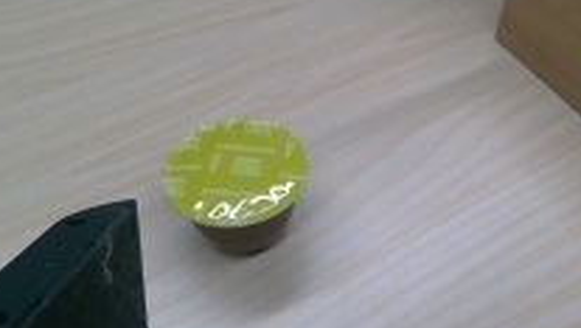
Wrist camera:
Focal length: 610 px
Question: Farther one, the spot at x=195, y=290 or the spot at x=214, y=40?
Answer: The spot at x=214, y=40

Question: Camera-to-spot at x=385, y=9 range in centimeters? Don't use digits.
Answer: Thirty-four centimetres

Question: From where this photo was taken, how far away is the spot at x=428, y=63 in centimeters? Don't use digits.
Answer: Thirty-one centimetres

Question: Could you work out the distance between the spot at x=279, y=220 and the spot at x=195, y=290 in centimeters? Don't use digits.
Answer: Four centimetres

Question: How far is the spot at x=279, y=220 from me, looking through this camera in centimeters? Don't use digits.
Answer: Twenty-two centimetres

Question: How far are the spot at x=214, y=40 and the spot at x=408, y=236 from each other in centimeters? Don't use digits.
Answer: Sixteen centimetres

